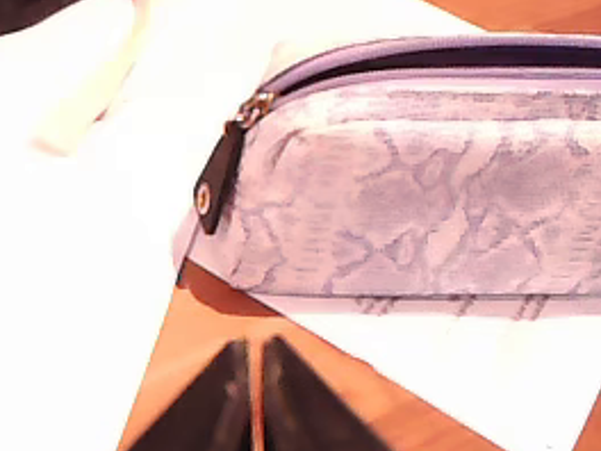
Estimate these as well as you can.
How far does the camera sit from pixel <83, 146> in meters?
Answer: Approx. 0.376 meters
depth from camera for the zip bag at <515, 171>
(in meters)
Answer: Approx. 0.312 meters
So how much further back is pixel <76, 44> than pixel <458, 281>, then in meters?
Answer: Approx. 0.068 meters
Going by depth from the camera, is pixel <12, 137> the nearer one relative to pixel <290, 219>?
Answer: No
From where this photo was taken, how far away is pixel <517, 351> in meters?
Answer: Approx. 0.352 meters
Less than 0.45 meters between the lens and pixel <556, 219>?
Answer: Yes
